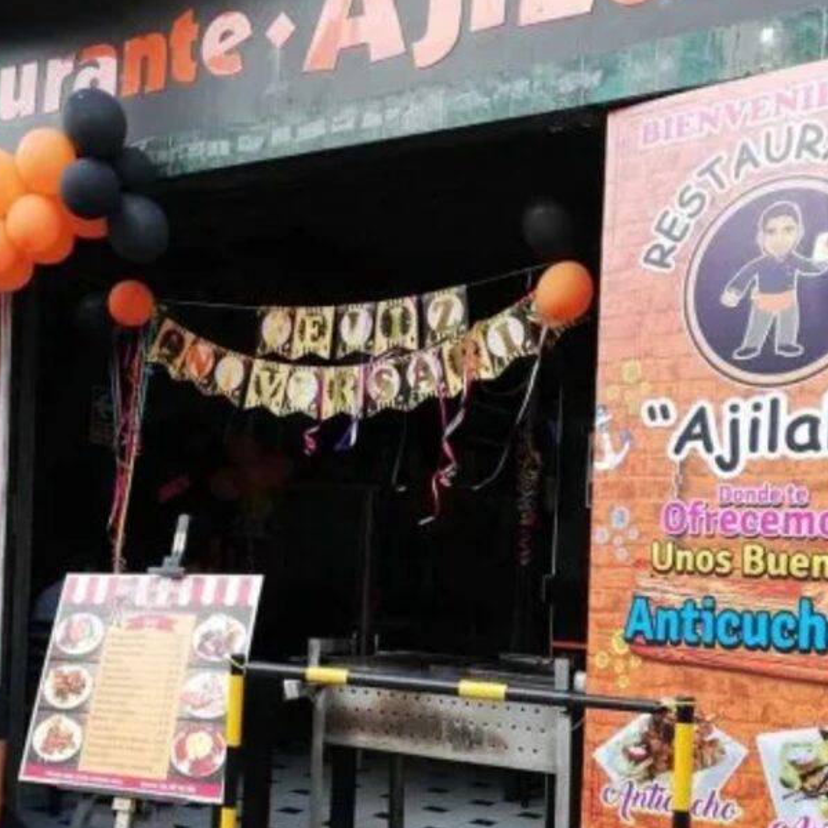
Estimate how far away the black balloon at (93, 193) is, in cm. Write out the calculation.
Opposite edges: (90, 158), (90, 220)
Real span ≈ 24.5 cm
Apparent span = 220 − 158 = 62 px
Focal length ≈ 1200 px
Distance = focal length × real span ÷ apparent span = 1200 × 24.5 ÷ 62 = 474.2 cm
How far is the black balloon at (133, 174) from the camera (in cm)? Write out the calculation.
Opposite edges: (136, 147), (136, 194)
Real span ≈ 19.6 cm
Apparent span = 194 − 147 = 47 px
Distance = focal length × real span ÷ apparent span = 1200 × 19.6 ÷ 47 = 500.4 cm
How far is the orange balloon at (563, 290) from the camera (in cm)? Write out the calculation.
Opposite edges: (563, 261), (563, 328)
Real span ≈ 25.4 cm
Apparent span = 328 − 261 = 67 px
Distance = focal length × real span ÷ apparent span = 1200 × 25.4 ÷ 67 = 454.9 cm
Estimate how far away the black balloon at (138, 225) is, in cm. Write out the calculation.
Opposite edges: (137, 194), (137, 264)
Real span ≈ 28.5 cm
Apparent span = 264 − 194 = 70 px
Distance = focal length × real span ÷ apparent span = 1200 × 28.5 ÷ 70 = 488.6 cm
